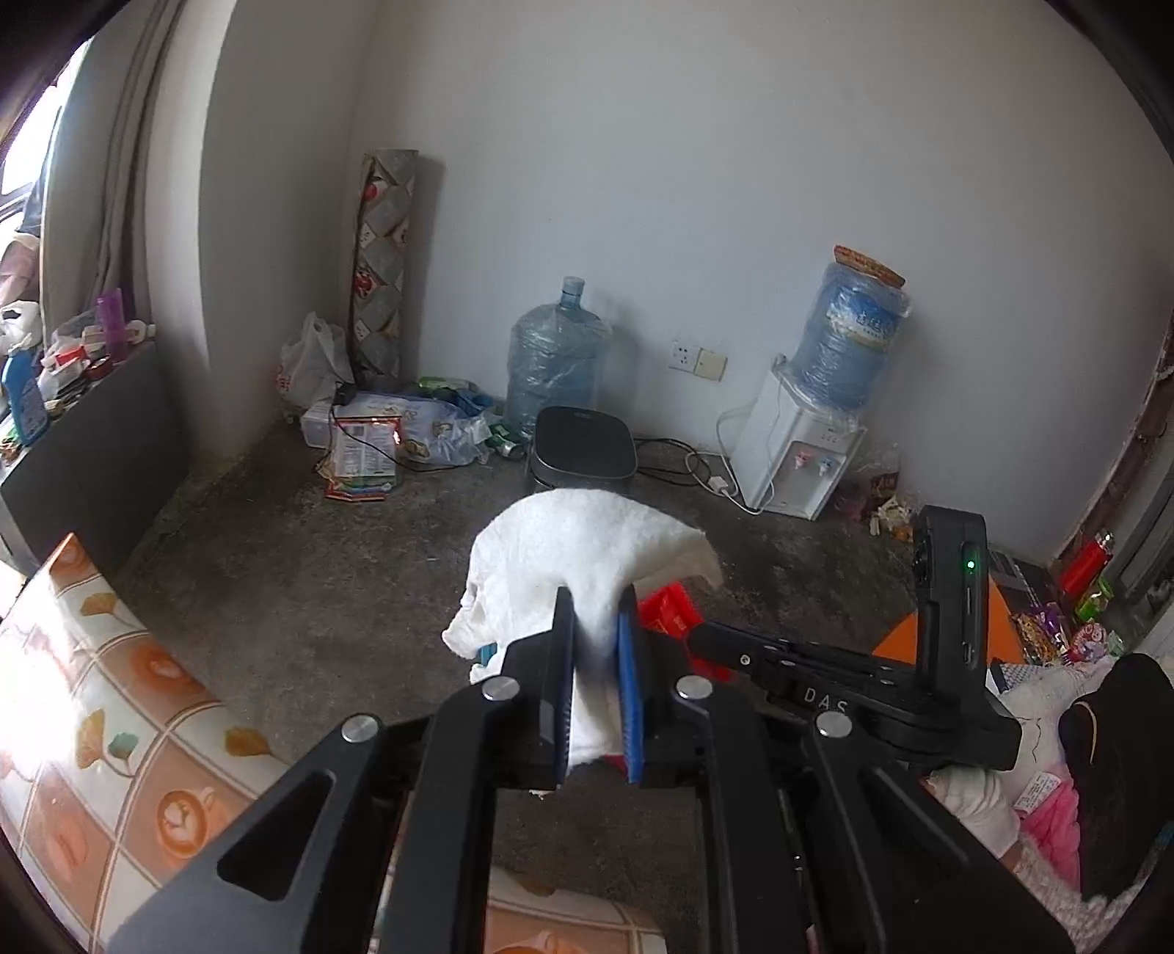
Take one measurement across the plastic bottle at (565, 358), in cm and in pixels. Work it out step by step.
Physical span ≈ 25.5 cm
Edges: (509, 352), (604, 363)
Apparent span = √((604 − 509)² + (363 − 352)²) = 96 px
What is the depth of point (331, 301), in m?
1.201
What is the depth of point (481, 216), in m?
1.096
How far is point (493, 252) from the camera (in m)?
1.163
